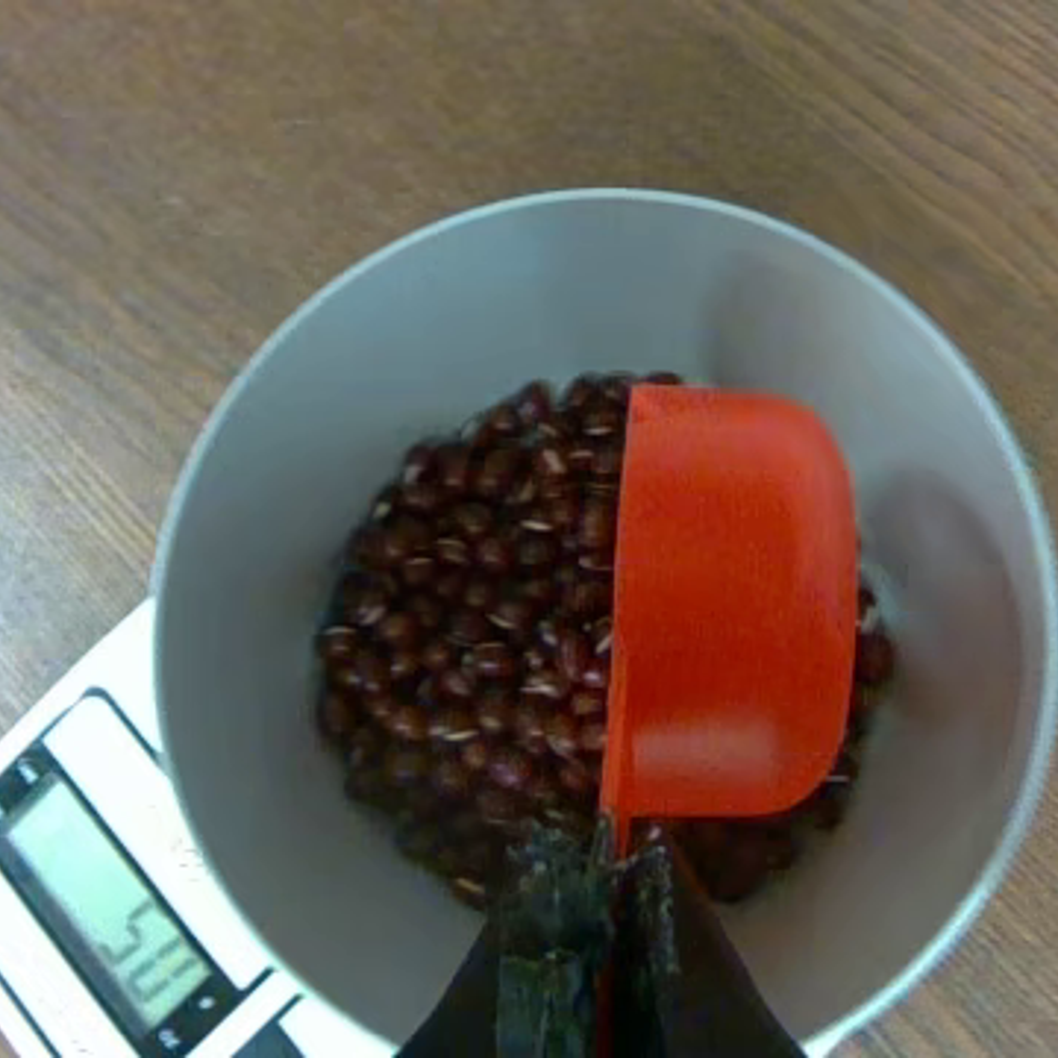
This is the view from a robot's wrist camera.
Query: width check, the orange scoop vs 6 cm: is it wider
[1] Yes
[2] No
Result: 2
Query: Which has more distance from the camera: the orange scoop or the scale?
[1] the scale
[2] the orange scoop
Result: 1
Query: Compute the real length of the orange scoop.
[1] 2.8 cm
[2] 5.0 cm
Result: 2
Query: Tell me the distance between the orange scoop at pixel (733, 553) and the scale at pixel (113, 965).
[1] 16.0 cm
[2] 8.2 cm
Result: 1
